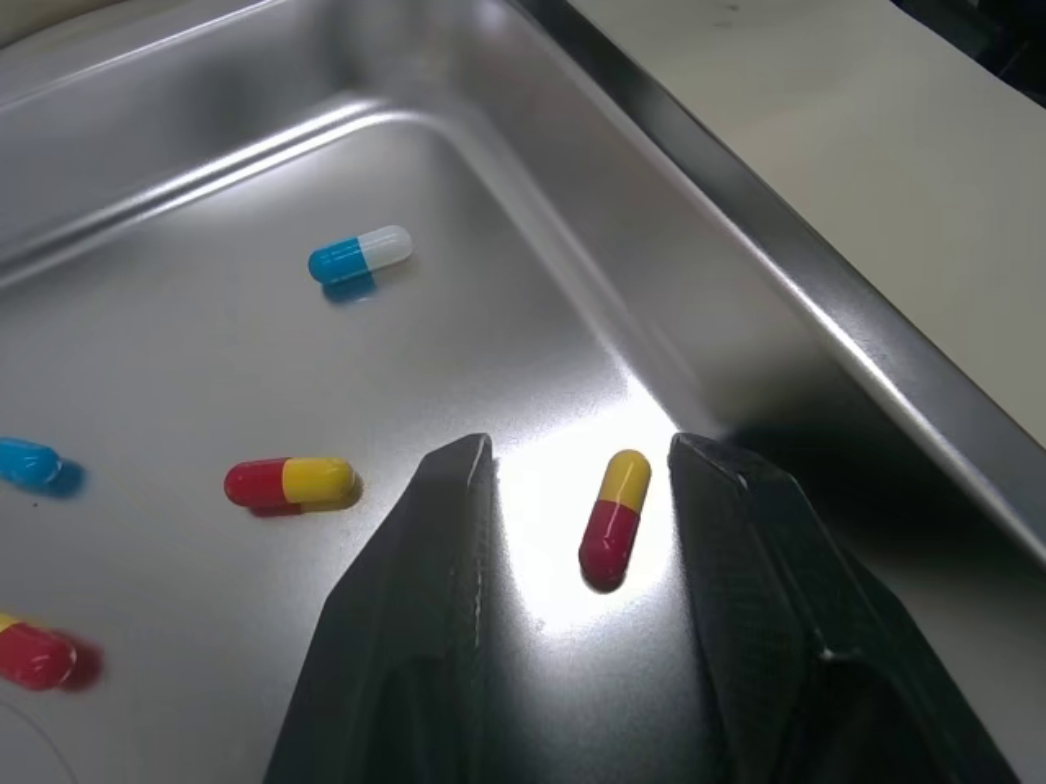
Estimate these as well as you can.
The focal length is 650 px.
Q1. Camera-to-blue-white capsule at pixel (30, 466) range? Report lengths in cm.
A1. 10.6

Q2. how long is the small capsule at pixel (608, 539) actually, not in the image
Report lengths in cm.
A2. 2.2

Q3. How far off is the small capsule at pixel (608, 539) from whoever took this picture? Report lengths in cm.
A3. 9.4

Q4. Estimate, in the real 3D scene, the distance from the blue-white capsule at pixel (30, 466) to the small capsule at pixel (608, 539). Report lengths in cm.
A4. 9.6

